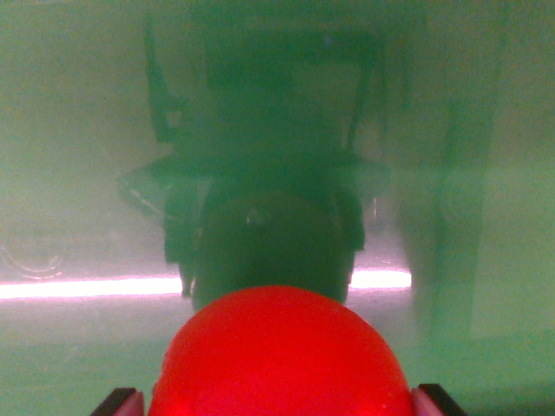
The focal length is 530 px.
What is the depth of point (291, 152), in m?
0.17
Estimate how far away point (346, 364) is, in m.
0.12
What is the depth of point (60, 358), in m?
0.19
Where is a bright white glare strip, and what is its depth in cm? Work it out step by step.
Location: (365, 279)
Edge pixels: (351, 279), (411, 279)
Size in the image = 411 - 351 = 60 px
Physical size ≈ 2.1 cm
Distance from the camera = focal length × physical size / size in the image = 530 × 2.1 / 60 = 18.6 cm
